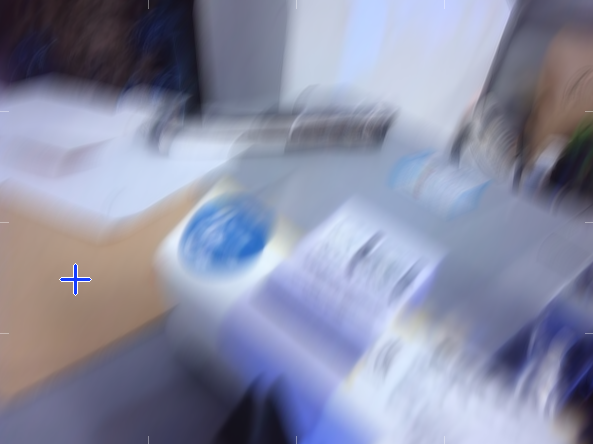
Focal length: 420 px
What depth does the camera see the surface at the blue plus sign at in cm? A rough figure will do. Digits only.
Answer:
21
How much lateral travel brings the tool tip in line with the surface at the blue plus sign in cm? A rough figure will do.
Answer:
left: 10
